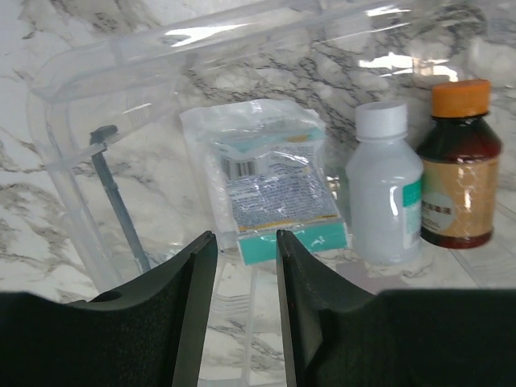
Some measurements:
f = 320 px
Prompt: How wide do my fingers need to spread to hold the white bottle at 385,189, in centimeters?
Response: 4.2

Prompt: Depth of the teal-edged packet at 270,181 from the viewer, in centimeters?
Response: 20.2

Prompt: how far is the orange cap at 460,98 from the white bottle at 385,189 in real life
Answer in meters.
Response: 0.062

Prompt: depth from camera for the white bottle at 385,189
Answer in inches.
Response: 7.3

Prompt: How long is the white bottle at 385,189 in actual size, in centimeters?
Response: 10.2

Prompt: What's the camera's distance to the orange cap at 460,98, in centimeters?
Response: 17.0

